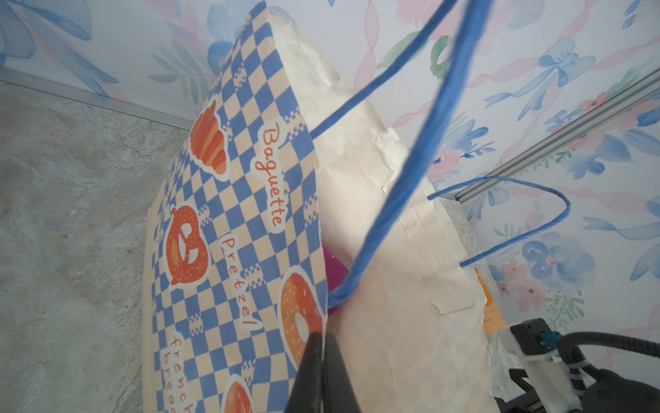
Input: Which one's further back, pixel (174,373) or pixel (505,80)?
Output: Pixel (505,80)
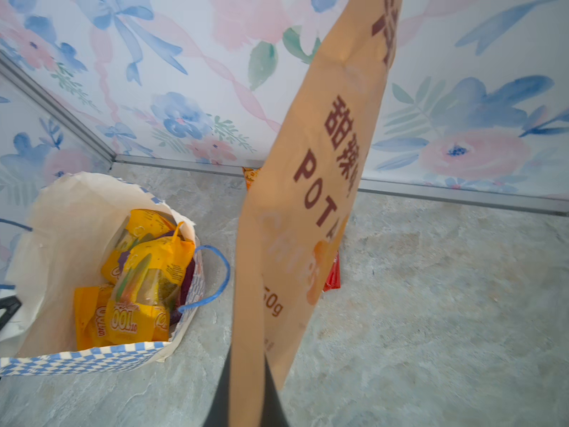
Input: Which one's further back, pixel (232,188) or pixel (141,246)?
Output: Pixel (232,188)
